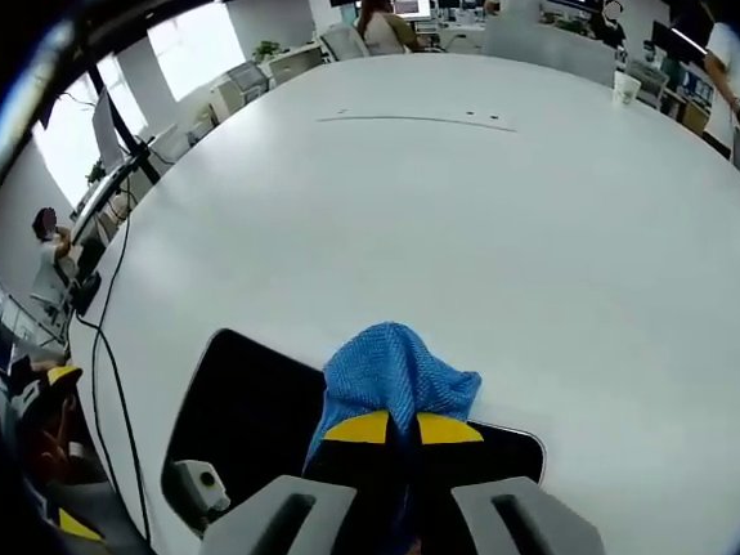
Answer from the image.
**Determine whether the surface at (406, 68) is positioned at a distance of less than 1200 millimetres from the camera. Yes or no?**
yes

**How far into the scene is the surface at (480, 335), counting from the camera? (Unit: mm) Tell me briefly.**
Maybe 142 millimetres.

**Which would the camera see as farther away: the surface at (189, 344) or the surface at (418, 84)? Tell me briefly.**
The surface at (418, 84) is further.

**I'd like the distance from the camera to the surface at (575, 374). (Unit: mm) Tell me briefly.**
About 113 millimetres.

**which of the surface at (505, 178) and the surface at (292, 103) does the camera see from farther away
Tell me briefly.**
I'd go with the surface at (292, 103).

